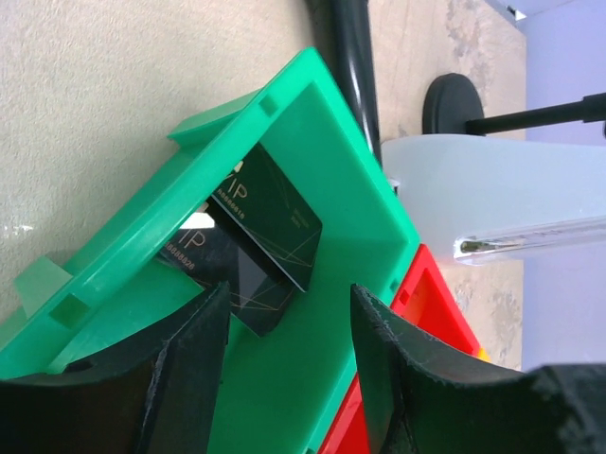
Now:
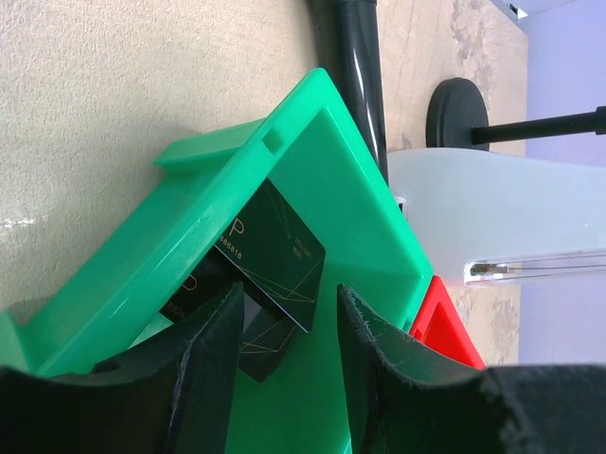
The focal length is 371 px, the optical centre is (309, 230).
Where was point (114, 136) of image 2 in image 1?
[133, 113]
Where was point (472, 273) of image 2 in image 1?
[463, 250]
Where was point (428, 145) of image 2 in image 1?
[423, 134]
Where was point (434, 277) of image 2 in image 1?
[421, 245]
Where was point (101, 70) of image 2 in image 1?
[124, 56]
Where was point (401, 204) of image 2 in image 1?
[395, 187]
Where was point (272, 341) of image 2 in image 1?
[272, 300]
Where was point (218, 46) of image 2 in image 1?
[225, 38]
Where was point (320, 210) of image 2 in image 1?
[315, 182]
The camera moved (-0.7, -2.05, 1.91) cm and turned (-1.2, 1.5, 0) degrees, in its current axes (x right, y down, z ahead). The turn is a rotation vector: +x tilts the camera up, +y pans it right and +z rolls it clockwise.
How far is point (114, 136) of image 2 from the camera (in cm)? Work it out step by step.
Same point in image 1: (133, 113)
Lens distortion: small
Without the rotation = (133, 113) rotated by (1.2, -1.5, 0) degrees = (120, 103)
Shift in y = 103 − 136 = -33 px
Pixels from centre = 103 − 230 = -127 px
Depth = (focal length × move down − pixels from centre × move ahead) / shift = (371 × (-2.05) − (-127) × 1.91) / (-33) = (-760.55 − (-242.57)) / (-33) = -517.98 / (-33) = 15.7 cm
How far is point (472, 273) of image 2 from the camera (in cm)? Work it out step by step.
Same point in image 1: (463, 250)
Lens distortion: small
Without the rotation = (463, 250) rotated by (1.2, -1.5, 0) degrees = (452, 242)
Shift in y = 242 − 273 = -31 px
Pixels from centre = 242 − 230 = 12 px
Depth = (focal length × move down − pixels from centre × move ahead) / shift = (371 × (-2.05) − 12 × 1.91) / (-31) = (-760.55 − 22.92) / (-31) = -783.47 / (-31) = 25.3 cm
